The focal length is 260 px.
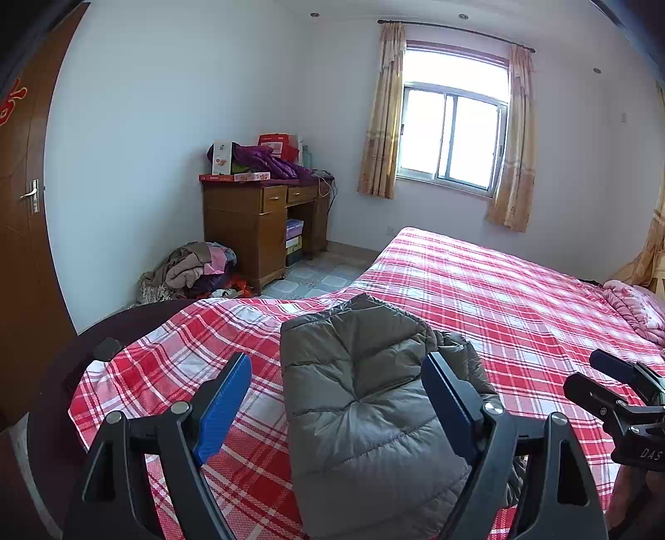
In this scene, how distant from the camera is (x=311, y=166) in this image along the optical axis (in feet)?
7.851

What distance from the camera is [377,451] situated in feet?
0.576

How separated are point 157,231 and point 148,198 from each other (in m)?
0.237

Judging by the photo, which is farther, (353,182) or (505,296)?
(353,182)

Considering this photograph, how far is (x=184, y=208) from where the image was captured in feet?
4.930

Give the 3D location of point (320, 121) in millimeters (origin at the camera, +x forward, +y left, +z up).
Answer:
(2206, 138, 1661)

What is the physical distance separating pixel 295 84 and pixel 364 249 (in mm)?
1961

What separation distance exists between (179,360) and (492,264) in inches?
50.36

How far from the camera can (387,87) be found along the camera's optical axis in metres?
1.771

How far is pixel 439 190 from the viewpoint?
2.068 m

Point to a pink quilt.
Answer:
(636, 307)

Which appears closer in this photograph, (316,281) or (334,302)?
(334,302)

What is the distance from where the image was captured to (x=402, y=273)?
0.824 meters

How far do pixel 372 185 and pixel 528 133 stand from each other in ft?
5.207

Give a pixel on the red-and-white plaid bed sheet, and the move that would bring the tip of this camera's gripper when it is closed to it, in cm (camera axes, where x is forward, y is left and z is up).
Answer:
(498, 299), offset (59.5, -54.8, -1.0)

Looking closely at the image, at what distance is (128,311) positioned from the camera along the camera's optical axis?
45.2 centimetres

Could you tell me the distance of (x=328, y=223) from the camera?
8.517 ft

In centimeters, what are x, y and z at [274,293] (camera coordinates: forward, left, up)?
(177.3, 42.4, -5.0)

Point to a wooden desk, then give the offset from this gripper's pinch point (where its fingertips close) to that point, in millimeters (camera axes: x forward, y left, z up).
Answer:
(262,220), offset (1424, 458, 451)

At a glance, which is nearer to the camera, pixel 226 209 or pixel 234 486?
pixel 234 486
